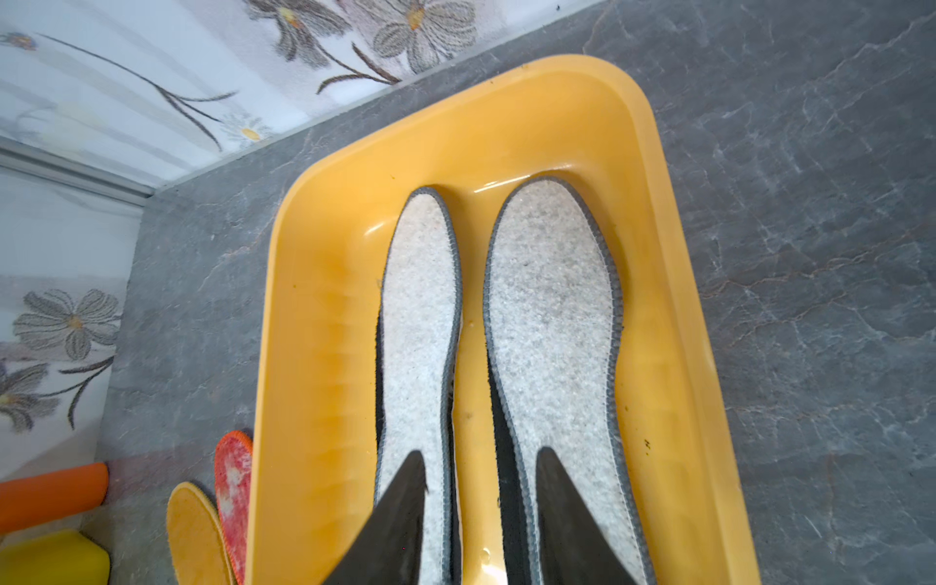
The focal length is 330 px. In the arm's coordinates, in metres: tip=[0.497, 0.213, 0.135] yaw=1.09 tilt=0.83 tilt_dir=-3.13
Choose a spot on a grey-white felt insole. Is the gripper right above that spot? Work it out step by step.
Grey-white felt insole: at (551, 281)
Spot straight below the gripper: (558, 427)
Error right in the picture ≈ -0.001 m
Error up in the picture ≈ 0.075 m
Picture right, in the arm's axes = (cos(yaw), sin(yaw)) = (cos(1.09), sin(1.09)) = (0.462, 0.887)
Picture up, in the arm's axes = (-sin(yaw), cos(yaw)) = (-0.887, 0.462)
Move = error right × picture right + error up × picture up = -0.001 × (0.462, 0.887) + 0.075 × (-0.887, 0.462) = (-0.067, 0.034) m
Target = tip + move = (0.497, 0.213) + (-0.067, 0.034) = (0.430, 0.247) m
Distance to move = √((-0.067)² + 0.034²) = 0.075 m
Lined up (within 0.02 m)? 0.075 ≥ 0.02, so no
